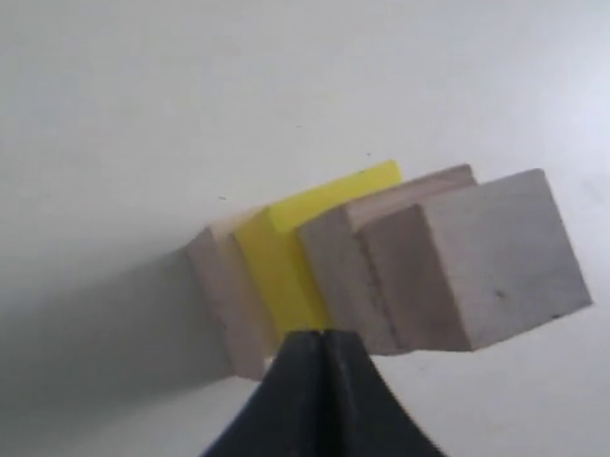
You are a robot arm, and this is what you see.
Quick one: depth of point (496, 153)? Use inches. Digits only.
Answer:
17.4
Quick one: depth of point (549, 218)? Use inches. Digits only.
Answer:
6.4
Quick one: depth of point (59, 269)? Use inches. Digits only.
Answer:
13.2
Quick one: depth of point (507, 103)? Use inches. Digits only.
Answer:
17.8
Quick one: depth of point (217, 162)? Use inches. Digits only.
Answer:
14.6
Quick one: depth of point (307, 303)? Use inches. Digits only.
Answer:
9.2
